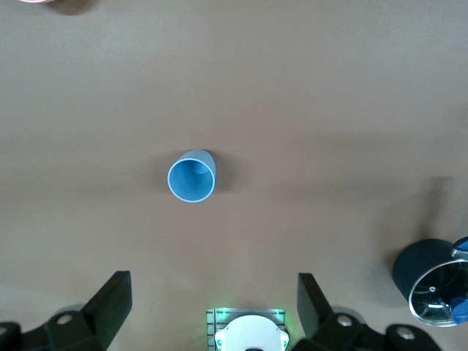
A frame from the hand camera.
(1) How far is the bright blue cup at pixel (192, 175) from where the fingertips are (millimeters)?
Solution: About 394mm from the bright blue cup at pixel (192, 175).
